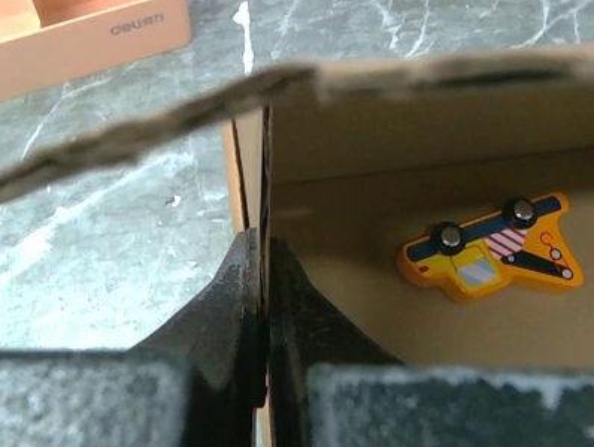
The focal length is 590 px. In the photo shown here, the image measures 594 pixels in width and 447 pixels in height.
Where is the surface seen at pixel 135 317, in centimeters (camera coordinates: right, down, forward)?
(-7.6, 4.4, 27.4)

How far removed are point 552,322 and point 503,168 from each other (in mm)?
84

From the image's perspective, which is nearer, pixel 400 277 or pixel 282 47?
pixel 400 277

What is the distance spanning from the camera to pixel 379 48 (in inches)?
14.18

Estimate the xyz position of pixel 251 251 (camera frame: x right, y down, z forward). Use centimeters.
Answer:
(-1.0, 0.6, 13.3)

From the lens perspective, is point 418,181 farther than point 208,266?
Yes

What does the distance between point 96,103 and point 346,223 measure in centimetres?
16.0

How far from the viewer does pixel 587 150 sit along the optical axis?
0.327 meters

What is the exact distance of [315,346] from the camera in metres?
0.079

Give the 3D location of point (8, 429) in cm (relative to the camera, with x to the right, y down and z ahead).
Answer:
(-1.6, 1.2, 3.3)

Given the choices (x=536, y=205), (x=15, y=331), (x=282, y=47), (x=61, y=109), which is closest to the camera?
(x=15, y=331)

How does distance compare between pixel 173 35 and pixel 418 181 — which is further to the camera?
pixel 173 35

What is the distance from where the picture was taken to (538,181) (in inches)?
12.45

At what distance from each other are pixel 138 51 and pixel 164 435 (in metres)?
0.340

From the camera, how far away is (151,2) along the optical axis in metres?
0.315

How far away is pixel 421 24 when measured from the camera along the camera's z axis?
0.372 m

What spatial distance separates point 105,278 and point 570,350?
0.222 metres

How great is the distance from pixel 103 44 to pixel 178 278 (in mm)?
146

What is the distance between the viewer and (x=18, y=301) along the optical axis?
0.274 m

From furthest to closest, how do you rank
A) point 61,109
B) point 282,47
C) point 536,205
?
point 282,47, point 61,109, point 536,205

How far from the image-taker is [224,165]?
30.8 centimetres

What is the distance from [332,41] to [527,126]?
13.2 cm

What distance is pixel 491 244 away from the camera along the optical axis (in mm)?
281
